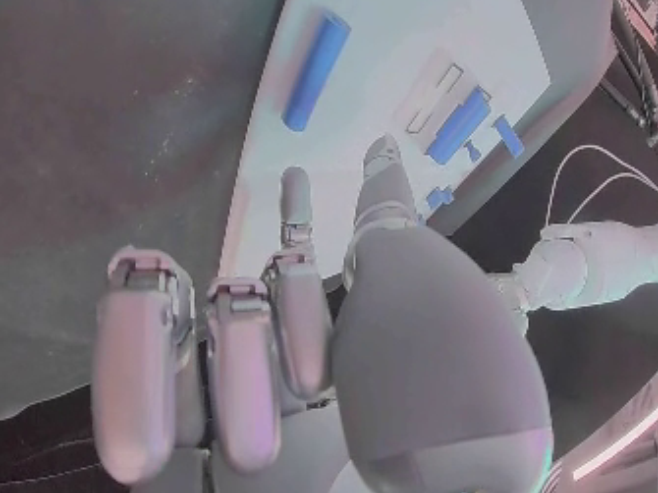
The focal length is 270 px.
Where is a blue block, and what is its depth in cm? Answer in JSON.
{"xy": [332, 32], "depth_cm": 10.0}
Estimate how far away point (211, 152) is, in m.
0.14
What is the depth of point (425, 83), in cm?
17.4
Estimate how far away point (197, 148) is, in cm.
12.8
